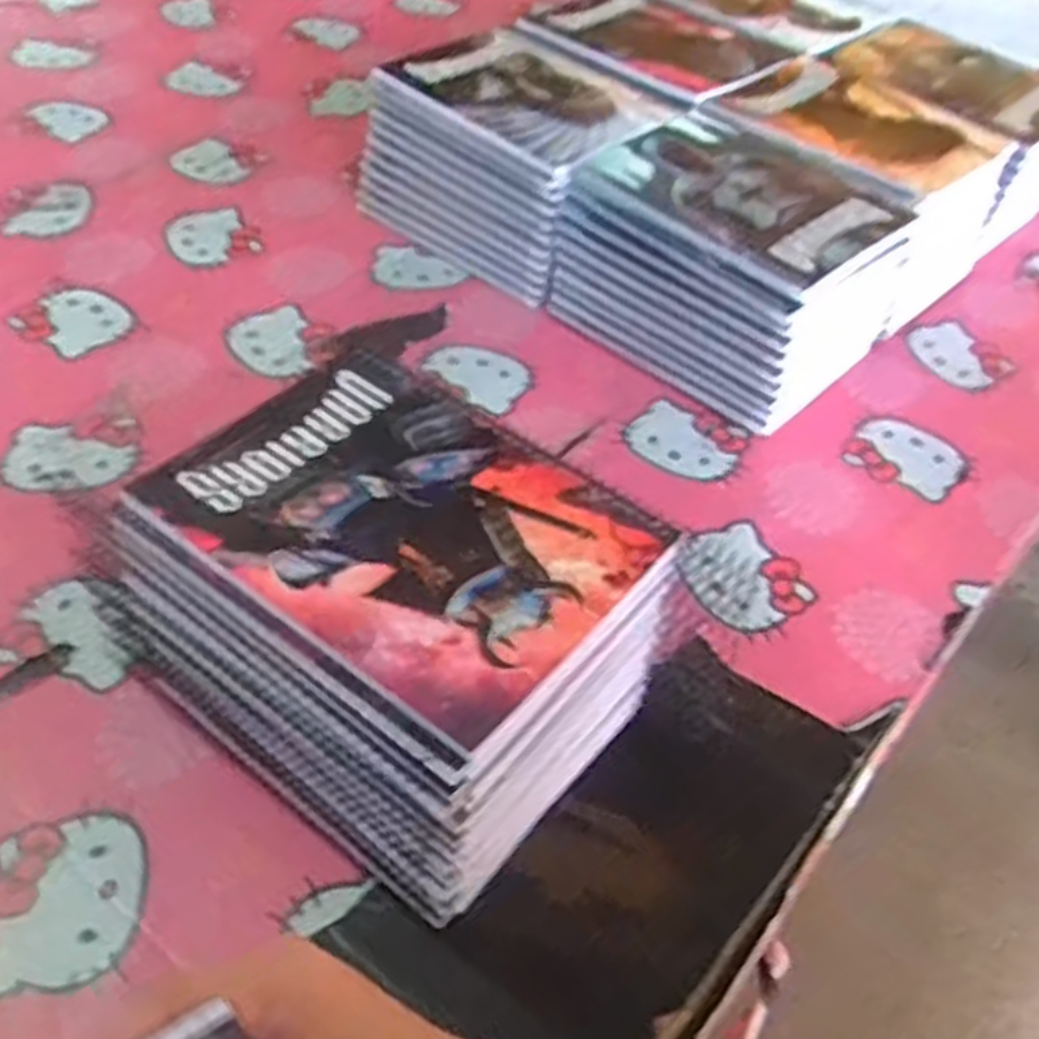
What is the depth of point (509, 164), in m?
0.781
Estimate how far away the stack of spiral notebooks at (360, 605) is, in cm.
50.0
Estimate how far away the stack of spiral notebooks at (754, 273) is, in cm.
76.5
